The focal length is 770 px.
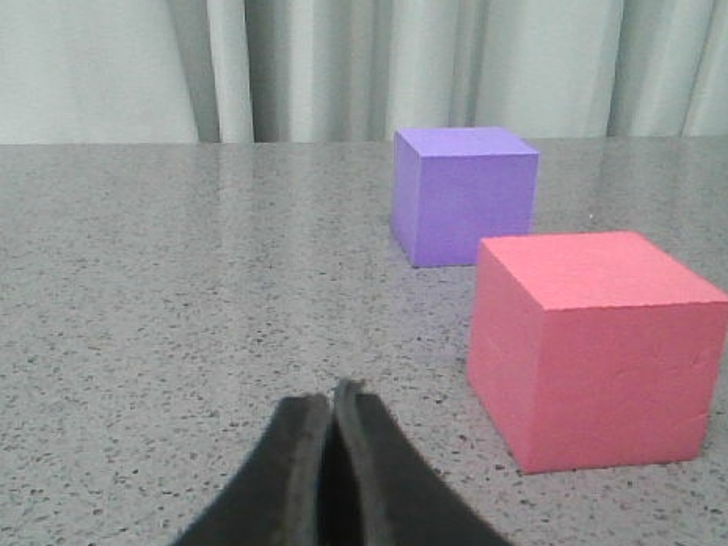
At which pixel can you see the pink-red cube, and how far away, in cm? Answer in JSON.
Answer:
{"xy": [593, 345], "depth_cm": 23.4}

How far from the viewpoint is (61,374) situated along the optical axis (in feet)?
0.962

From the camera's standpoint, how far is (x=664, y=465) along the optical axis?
25.7 centimetres

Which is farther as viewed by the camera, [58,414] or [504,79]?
[504,79]

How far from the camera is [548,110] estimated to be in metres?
0.674

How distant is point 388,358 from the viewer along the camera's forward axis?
314 millimetres

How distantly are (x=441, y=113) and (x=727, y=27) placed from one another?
0.802 feet

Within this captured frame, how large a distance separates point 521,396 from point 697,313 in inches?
2.26

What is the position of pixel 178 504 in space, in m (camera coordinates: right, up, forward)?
(-0.056, -0.069, 0.229)

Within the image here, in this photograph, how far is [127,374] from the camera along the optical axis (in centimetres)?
29.5

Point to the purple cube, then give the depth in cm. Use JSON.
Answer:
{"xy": [465, 190], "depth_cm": 38.7}

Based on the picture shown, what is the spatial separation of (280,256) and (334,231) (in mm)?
49

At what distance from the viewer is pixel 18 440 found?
255 mm

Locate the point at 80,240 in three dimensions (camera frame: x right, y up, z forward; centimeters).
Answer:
(-15.7, 1.8, 42.2)

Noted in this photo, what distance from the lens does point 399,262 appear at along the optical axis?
40.5cm

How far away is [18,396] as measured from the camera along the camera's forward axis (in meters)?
0.278

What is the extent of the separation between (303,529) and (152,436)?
192mm

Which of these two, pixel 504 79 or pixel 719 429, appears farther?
pixel 504 79
